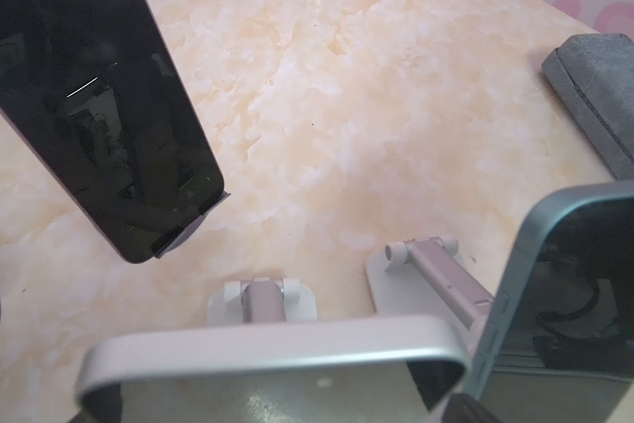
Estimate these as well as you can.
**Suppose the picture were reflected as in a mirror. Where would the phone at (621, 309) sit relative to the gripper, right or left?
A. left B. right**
A. left

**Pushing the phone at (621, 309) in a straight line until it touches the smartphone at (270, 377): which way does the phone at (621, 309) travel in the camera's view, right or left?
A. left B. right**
A. left

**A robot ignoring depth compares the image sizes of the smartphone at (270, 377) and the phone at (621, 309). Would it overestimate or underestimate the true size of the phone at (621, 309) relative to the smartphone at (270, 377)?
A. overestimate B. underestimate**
B. underestimate

